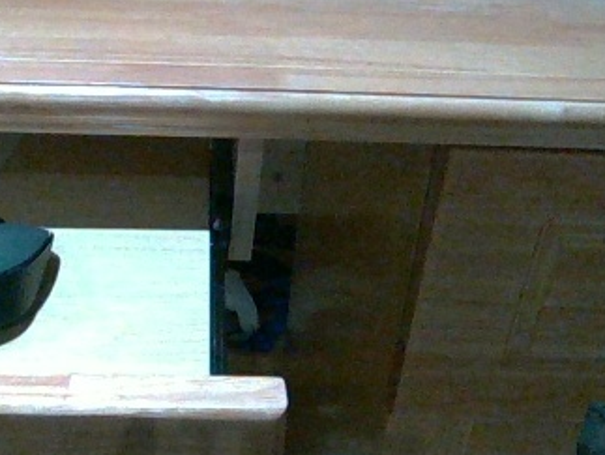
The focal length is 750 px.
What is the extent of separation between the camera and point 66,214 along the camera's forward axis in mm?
406

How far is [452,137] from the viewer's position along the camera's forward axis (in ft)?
1.288

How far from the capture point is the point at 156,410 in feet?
0.784

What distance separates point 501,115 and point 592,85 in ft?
0.239

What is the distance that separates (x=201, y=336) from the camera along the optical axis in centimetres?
31.8

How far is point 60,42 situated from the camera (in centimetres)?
44.1

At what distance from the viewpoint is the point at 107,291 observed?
34.2 centimetres

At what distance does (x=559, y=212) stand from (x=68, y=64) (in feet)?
0.917

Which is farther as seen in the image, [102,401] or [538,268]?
[538,268]

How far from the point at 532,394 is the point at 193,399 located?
31.5 centimetres

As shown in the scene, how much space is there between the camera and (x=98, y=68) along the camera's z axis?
0.392 meters

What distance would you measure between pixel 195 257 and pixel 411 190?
13.6 cm

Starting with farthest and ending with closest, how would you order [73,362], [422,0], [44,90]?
1. [422,0]
2. [44,90]
3. [73,362]

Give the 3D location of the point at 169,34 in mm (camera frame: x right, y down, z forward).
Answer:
(-85, -122, 471)

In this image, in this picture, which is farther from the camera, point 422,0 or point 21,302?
point 422,0

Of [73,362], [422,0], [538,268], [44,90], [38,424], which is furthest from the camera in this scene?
[422,0]

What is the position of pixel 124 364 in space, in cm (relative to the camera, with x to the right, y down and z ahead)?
(-7.2, 5.6, 29.6)

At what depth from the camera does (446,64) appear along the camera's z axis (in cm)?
44.4

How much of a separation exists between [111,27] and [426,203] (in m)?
0.230

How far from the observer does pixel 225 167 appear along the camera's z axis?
1.445 feet

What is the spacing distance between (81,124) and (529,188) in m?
0.239

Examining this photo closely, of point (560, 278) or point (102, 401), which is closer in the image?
point (102, 401)

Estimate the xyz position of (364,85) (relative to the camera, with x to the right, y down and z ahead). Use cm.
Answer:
(3.1, -7.4, 39.8)
